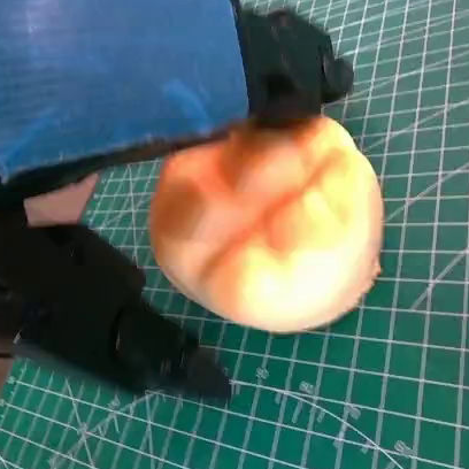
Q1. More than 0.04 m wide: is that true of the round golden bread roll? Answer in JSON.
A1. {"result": true}

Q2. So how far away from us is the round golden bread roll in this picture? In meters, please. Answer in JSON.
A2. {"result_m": 0.125}

